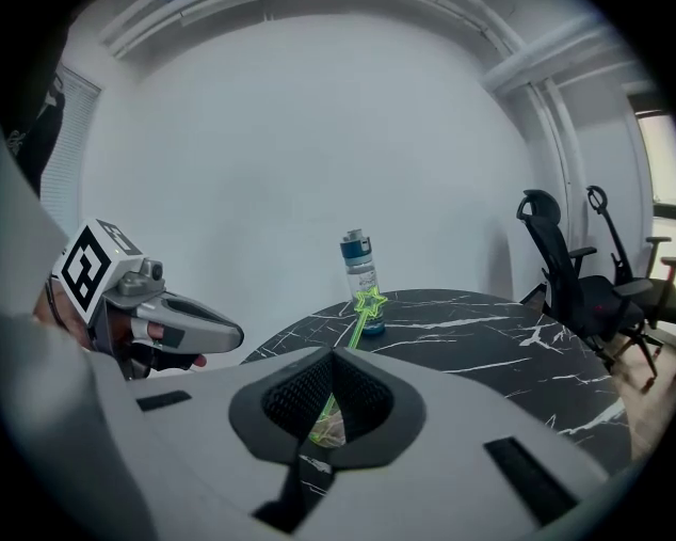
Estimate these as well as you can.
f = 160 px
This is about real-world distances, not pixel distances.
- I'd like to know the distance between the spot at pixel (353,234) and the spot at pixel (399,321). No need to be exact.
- 266 mm
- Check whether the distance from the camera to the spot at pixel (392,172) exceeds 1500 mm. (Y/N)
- N
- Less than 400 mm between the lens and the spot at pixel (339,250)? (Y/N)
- N
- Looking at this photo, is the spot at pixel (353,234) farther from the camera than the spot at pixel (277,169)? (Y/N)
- N
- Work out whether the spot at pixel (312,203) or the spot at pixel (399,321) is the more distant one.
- The spot at pixel (312,203)
